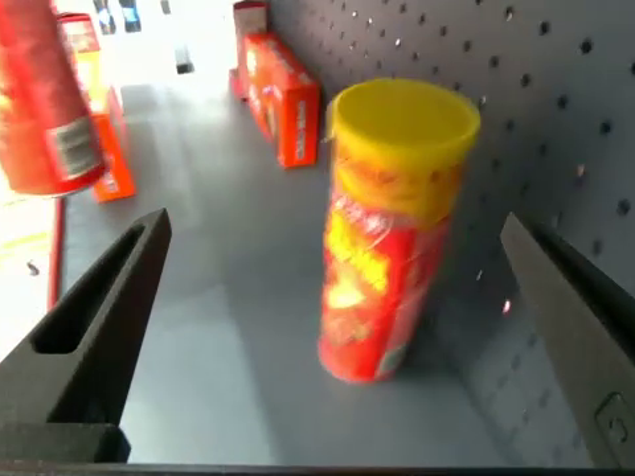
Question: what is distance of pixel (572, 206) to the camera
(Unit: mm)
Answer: 216

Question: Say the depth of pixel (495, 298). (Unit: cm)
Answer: 28.7

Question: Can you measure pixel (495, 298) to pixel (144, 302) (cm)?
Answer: 24.4

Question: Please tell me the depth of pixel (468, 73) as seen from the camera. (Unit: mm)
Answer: 254

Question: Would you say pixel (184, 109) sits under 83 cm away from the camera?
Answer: yes

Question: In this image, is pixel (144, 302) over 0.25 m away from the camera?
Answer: no

